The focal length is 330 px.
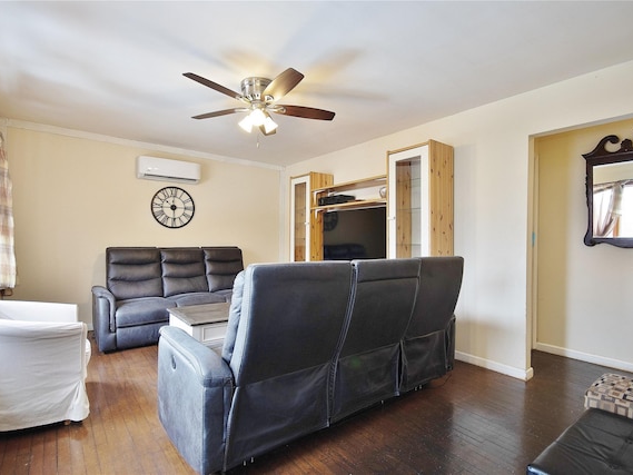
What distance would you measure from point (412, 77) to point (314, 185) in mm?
2291

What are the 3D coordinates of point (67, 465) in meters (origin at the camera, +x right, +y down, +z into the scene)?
(-1.28, 1.17, 1.63)

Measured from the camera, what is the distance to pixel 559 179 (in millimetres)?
3613

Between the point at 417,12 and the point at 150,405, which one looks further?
the point at 150,405

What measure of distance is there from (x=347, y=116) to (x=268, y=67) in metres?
1.23

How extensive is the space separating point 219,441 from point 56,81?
302 cm

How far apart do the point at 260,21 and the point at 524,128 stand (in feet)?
7.88

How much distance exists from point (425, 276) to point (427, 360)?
72cm

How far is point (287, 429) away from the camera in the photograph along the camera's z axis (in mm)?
1703

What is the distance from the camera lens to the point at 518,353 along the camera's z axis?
9.75ft

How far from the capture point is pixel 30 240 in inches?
143

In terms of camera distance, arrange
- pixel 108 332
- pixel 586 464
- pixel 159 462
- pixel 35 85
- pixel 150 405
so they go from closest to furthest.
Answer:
pixel 586 464 < pixel 159 462 < pixel 150 405 < pixel 35 85 < pixel 108 332

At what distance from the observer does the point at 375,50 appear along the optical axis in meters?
2.27

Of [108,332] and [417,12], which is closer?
[417,12]

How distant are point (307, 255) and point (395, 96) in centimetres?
257

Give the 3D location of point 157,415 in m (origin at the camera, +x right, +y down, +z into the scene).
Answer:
(-1.06, 1.18, 2.14)

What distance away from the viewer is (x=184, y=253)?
435cm

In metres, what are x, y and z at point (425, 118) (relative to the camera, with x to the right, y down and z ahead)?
(1.15, -1.27, 3.57)

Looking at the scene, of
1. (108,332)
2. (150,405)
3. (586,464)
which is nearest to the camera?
(586,464)

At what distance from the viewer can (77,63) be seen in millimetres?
2348

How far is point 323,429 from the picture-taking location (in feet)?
6.68

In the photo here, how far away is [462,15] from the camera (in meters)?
1.94

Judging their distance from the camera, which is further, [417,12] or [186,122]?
[186,122]
